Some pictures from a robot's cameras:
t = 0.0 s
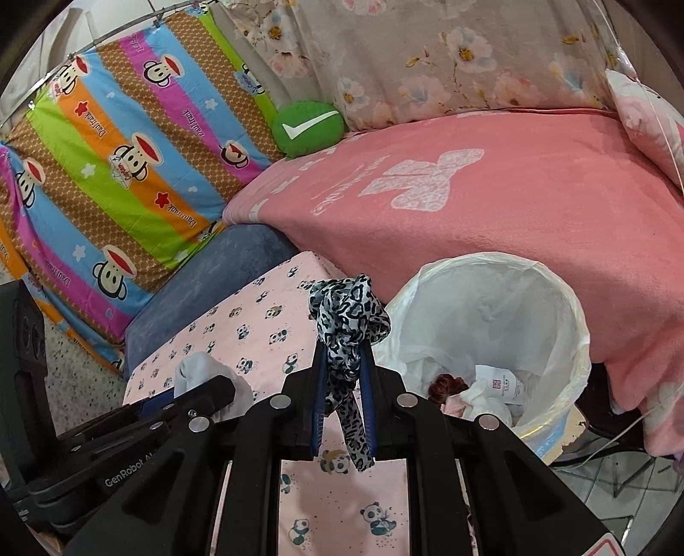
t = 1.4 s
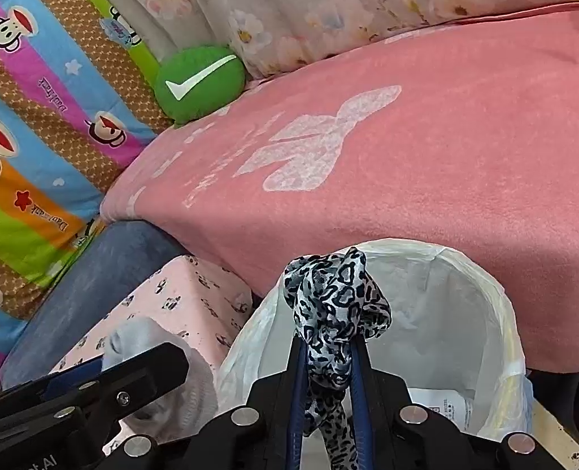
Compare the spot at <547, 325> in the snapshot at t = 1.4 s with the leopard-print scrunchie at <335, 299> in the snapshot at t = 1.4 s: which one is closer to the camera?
The leopard-print scrunchie at <335, 299> in the snapshot at t = 1.4 s.

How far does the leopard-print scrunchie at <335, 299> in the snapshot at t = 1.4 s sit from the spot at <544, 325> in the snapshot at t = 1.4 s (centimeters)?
25.6 cm.

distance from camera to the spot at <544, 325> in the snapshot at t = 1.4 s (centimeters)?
24.4 cm.

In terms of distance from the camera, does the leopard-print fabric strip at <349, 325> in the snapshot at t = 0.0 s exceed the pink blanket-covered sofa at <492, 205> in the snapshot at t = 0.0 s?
No.

